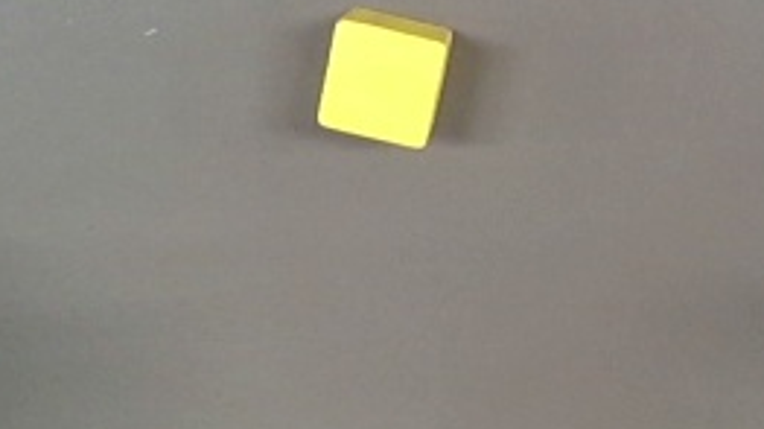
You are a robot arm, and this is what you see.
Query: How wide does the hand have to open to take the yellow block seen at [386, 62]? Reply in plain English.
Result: Around 0.051 m across.
